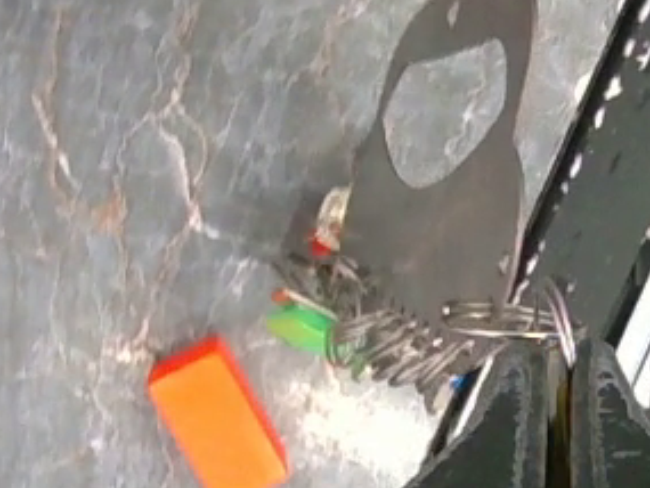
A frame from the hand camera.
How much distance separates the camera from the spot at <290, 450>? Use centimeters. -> 36.8 cm
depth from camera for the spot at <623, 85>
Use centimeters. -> 36.1 cm
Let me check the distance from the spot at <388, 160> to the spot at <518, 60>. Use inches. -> 2.4 in
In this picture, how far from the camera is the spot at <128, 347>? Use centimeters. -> 35.8 cm
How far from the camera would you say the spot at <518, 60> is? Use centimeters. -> 35.6 cm
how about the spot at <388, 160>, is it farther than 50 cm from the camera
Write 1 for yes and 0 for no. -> 0
